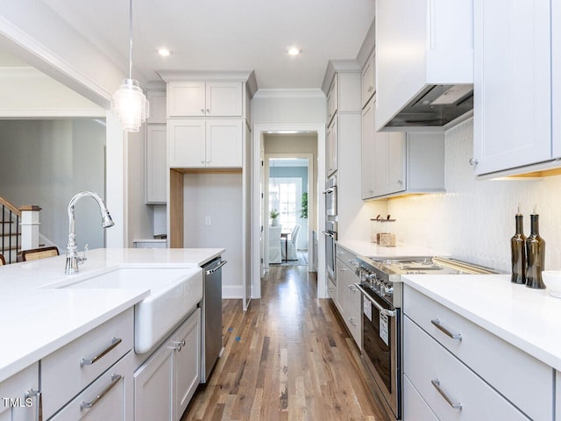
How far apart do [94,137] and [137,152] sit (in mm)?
2434

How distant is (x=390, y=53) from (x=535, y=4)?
929mm

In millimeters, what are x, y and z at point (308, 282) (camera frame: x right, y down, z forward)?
(471, 1196, 5227)

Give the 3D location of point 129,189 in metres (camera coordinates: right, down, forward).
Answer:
(-1.77, -0.25, 3.70)

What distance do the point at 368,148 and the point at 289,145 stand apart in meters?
2.77

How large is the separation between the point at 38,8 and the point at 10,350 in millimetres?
2822

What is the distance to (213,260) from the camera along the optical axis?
2.28 meters

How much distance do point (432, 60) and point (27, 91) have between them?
168 inches

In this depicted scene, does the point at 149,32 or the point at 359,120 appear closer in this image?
the point at 149,32

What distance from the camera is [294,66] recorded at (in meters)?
3.59

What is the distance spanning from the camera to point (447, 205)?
226cm

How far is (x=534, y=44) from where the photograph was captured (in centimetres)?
100

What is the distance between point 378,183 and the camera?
2.91 metres

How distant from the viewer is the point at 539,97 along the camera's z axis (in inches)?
38.8

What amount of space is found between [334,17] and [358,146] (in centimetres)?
133

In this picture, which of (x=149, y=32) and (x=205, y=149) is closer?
(x=149, y=32)

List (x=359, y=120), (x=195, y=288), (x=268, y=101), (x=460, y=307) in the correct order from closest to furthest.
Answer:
(x=460, y=307) < (x=195, y=288) < (x=359, y=120) < (x=268, y=101)

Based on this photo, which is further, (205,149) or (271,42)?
(205,149)

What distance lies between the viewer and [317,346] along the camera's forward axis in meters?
2.76

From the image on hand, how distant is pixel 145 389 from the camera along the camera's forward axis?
1.22 m

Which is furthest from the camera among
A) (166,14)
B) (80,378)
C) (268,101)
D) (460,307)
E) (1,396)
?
(268,101)

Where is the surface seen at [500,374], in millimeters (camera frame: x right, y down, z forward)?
(607, 452, 874)

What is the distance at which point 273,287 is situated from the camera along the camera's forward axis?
496 centimetres
